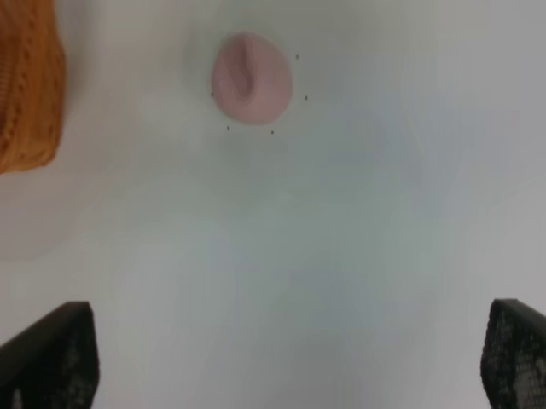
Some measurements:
What distance separates the spot at (244, 123) from the camera?
1) 74.7 cm 2) 40.5 cm 3) 21.9 cm 4) 11.9 cm
2
Tell me how far into the scene the peach near (252, 77) sits, measured from the camera.
1) 15.9 cm 2) 36.8 cm 3) 10.4 cm 4) 24.2 cm
2
Please tell me the depth of the spot at (14, 23) as seen from the camera.
1) 40.4 cm 2) 24.3 cm 3) 14.7 cm
1
So how far is the peach near (252, 77) from the spot at (432, 144)?
1) 14.3 cm 2) 31.3 cm
1
Estimate the camera's range to the spot at (114, 274).
1) 20.4 cm 2) 38.7 cm
2
What is the distance between the camera and the spot at (432, 144)?
1) 55.3 cm 2) 39.1 cm
2
How far does the spot at (4, 190) lie from the point of view of this shot?
1) 73.2 cm 2) 22.6 cm 3) 40.7 cm 4) 131.8 cm
3
Are the camera and the spot at (303, 286) separated by more than 16 cm?
1) No 2) Yes
2
